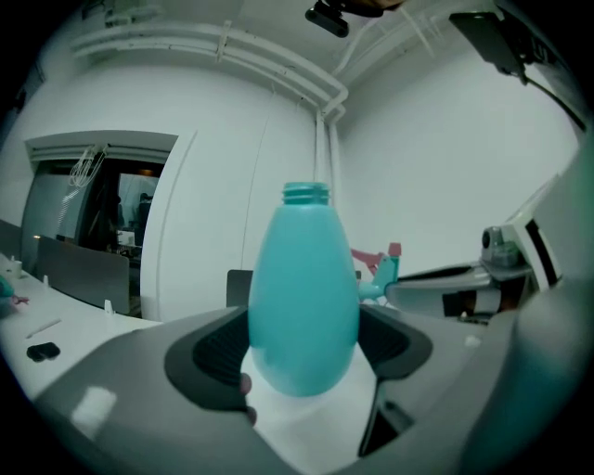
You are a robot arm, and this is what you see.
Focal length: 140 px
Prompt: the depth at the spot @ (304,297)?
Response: about 2.2 inches

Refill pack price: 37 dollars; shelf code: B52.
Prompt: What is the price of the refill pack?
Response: 37 dollars

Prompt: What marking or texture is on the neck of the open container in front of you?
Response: Raised screw threads

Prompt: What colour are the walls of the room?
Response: The walls are white.

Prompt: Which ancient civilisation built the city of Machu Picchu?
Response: Machu Picchu was built by the Inca in the 15th century.

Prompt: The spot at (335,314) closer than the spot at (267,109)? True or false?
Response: true

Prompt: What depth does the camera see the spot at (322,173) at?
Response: about 43.0 inches

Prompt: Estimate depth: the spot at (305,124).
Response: about 46.1 inches

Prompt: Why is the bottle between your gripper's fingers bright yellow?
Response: It isn't yellow; the bottle between my fingers is teal.

